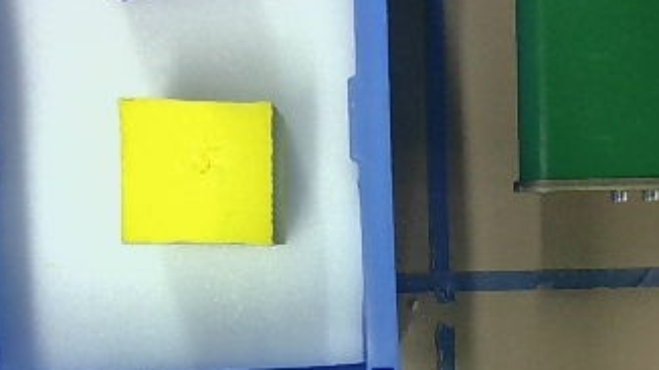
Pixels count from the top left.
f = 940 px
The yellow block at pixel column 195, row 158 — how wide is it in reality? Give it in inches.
2.4 in
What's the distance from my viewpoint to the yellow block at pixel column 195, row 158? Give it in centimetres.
38.9 cm
